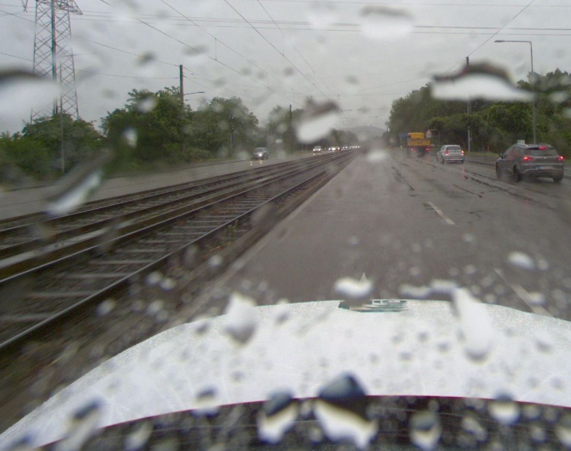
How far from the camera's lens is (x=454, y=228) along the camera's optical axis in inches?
290

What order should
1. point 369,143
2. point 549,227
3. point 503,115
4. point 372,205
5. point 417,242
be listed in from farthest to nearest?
point 369,143, point 503,115, point 372,205, point 549,227, point 417,242

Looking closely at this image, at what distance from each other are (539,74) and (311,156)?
3867 cm

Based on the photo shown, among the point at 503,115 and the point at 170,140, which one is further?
the point at 170,140

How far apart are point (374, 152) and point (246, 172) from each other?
1059 inches

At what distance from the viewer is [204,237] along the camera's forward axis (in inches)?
344

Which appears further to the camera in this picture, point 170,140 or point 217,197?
point 170,140

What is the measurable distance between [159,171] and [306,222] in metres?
32.6

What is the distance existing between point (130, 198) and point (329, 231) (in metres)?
9.92

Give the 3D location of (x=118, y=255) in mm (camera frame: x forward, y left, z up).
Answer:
(7754, 2636, -406)

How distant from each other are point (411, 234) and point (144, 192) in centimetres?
1223

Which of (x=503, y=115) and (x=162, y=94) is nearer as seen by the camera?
(x=503, y=115)

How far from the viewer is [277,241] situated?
279 inches

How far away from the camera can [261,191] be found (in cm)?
1633

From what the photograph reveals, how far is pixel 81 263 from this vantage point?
7089mm

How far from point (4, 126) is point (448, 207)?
8.55m

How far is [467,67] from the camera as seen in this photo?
145 ft

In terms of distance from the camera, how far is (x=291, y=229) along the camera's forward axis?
8031mm

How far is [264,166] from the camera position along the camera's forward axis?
3318 centimetres

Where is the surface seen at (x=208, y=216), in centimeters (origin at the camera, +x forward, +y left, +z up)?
(1116, 181, 28)

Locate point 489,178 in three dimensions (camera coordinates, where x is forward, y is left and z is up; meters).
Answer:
(16.20, -8.45, 1.77)

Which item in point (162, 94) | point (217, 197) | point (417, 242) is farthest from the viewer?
point (162, 94)

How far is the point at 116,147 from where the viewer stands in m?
41.1
